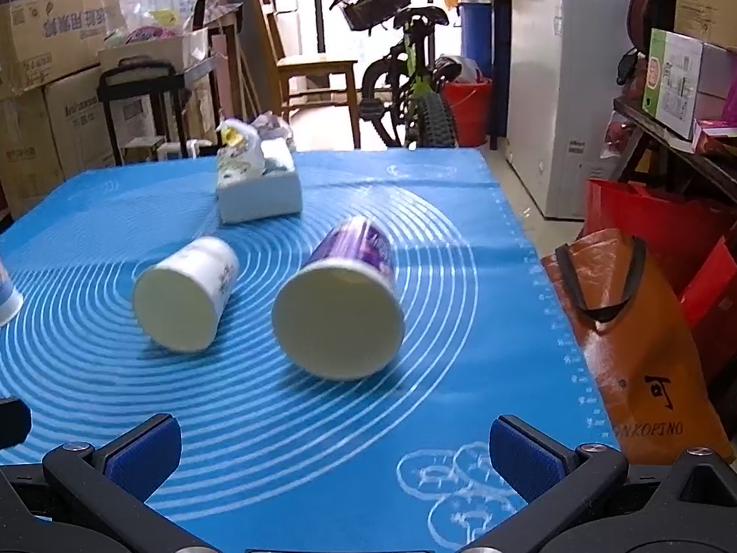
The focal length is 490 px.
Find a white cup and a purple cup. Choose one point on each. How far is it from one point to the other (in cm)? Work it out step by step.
White cup: pixel (189, 293), depth: about 31.3 cm
Purple cup: pixel (344, 302), depth: about 28.1 cm
Gap across the image: about 10.3 cm
Depth gap = 31.3 - 28.1 = 3.2 cm
Distance = sqrt(gap across the image^2 + depth gap^2) = sqrt(10.3^2 + 3.2^2) = 10.8 cm
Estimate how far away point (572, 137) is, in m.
1.28
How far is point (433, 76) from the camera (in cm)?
108.4
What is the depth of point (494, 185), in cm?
56.5
